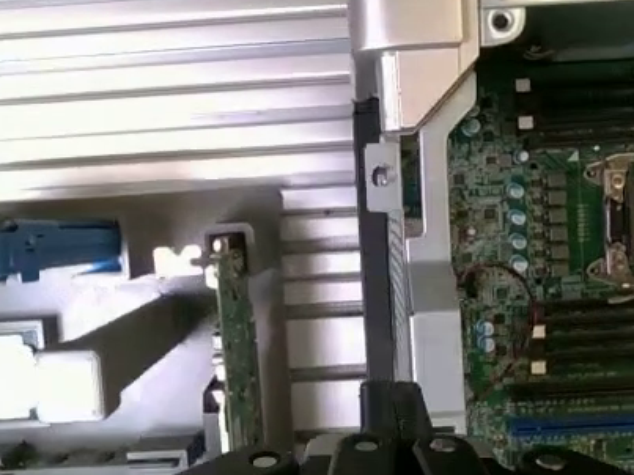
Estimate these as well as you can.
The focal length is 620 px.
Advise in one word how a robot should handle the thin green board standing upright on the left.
Gently
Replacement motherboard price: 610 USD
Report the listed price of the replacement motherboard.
610 USD
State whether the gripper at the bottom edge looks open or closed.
The gripper looks closed, with its dark fingers close together.
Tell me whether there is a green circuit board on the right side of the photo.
Yes, there is.
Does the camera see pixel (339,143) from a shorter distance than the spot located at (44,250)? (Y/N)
N
